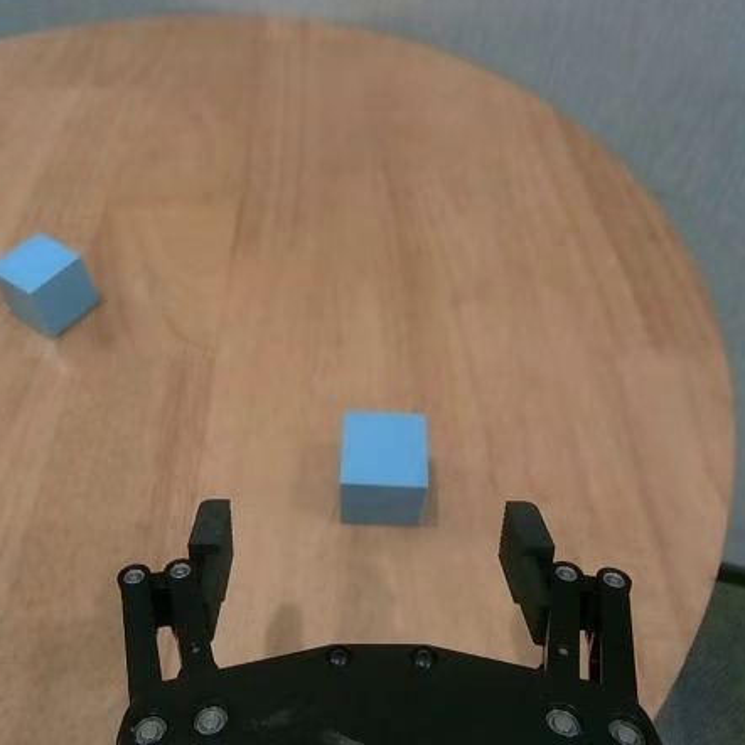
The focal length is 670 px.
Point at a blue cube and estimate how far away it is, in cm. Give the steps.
Location: (48, 290)
Edge pixels: (17, 246), (74, 321)
Size in the image = sqrt((74 - 17)^2 + (321 - 246)^2) = 94 px
Physical size: about 4.2 cm
Depth = focal length * physical size / size in the image = 670 * 4.2 / 94 = 29.9 cm
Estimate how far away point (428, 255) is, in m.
0.340
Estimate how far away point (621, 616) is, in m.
0.128
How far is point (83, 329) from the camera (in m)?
0.313
